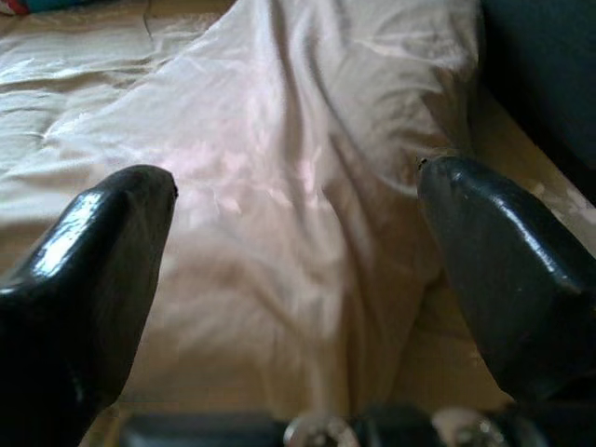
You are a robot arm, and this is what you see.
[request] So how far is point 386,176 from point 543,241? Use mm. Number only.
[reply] 217
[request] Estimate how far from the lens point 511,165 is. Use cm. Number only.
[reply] 43.8
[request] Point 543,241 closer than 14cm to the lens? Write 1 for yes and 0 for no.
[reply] 1
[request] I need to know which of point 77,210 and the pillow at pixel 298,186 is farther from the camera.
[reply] pillow at pixel 298,186
